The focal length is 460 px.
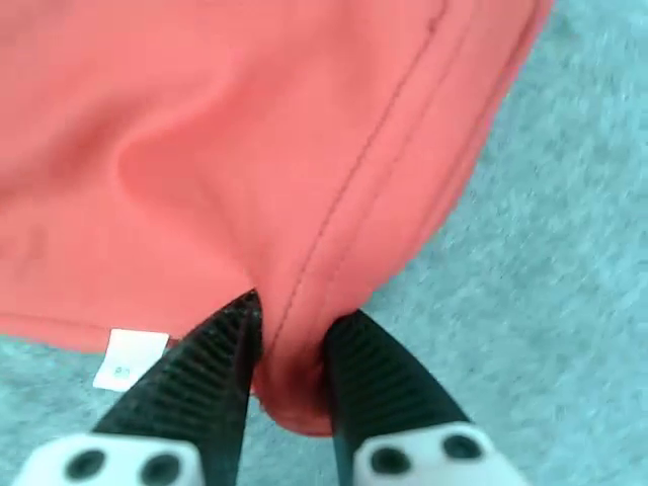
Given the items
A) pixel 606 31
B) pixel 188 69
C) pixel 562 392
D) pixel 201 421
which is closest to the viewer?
pixel 201 421

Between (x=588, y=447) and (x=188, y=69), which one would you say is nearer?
(x=188, y=69)

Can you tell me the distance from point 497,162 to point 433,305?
6.4cm

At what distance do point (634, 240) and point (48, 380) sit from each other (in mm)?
252

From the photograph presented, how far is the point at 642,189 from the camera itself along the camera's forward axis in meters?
0.201

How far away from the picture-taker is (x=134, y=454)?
7.4 centimetres

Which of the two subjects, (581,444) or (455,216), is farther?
(581,444)

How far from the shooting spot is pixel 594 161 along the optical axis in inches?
7.62

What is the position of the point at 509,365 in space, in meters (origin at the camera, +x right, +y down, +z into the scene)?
(0.088, 0.059, 0.213)

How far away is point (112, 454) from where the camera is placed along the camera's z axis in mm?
73

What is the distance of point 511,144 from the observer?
18.4cm

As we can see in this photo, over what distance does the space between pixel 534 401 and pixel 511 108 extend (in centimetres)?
13.8

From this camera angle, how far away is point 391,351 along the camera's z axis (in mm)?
107

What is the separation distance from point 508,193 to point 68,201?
165mm

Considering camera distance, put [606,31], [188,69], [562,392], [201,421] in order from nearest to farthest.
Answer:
1. [201,421]
2. [188,69]
3. [606,31]
4. [562,392]

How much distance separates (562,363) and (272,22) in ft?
0.644

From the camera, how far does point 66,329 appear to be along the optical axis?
0.516 feet

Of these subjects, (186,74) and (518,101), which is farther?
(518,101)

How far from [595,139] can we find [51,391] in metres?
0.239

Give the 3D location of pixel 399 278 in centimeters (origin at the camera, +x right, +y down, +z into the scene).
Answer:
(3.4, 1.7, 19.1)

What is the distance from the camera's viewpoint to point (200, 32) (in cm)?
14.6

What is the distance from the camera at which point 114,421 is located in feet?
0.268

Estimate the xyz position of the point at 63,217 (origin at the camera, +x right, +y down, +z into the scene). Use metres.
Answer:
(-0.084, -0.007, 0.152)
